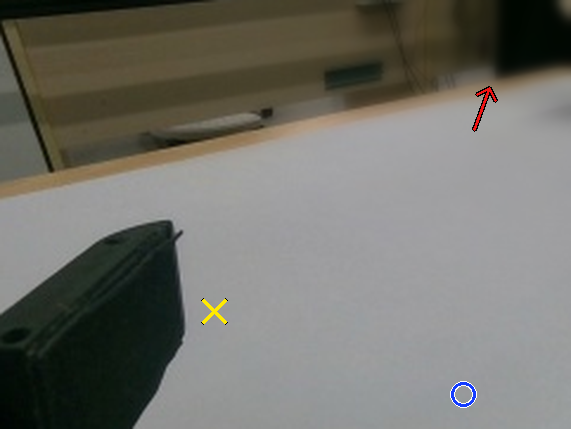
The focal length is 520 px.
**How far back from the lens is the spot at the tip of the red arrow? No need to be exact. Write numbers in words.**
sixty centimetres

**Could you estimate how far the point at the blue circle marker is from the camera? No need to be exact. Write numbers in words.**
twenty centimetres

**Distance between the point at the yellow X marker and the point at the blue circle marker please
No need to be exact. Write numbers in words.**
thirteen centimetres

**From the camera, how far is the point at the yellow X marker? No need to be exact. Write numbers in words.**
twenty-seven centimetres

